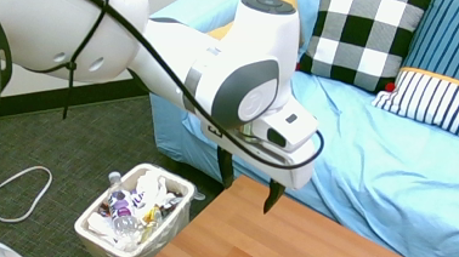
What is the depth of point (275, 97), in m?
0.62
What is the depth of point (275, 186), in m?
0.77
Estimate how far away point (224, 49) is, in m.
0.57
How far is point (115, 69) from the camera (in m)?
0.40
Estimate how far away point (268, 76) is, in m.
0.58
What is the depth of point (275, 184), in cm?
76.7
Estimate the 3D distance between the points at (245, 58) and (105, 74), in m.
0.22
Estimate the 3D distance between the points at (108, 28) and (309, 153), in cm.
40.4
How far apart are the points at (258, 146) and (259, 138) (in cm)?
1.2
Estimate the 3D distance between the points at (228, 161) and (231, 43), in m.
0.27
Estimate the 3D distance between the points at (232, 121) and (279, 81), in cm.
8.2
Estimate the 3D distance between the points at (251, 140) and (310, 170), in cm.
9.9
